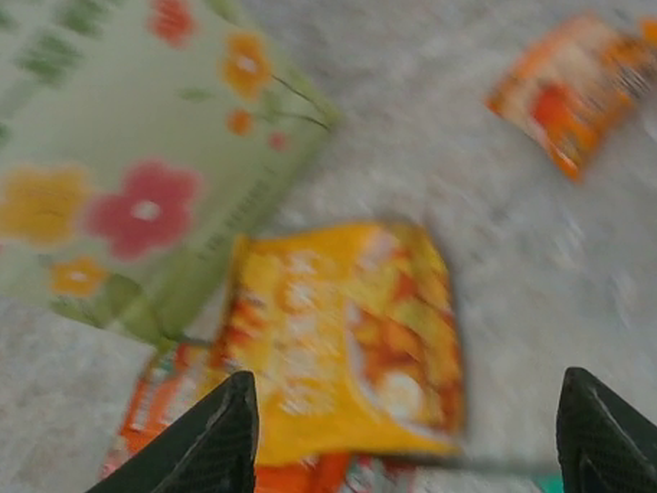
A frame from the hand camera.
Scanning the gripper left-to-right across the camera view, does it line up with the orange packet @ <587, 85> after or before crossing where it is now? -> After.
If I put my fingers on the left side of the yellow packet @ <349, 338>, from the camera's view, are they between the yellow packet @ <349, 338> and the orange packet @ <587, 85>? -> No.
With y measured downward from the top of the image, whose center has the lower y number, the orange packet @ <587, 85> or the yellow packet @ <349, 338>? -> The orange packet.
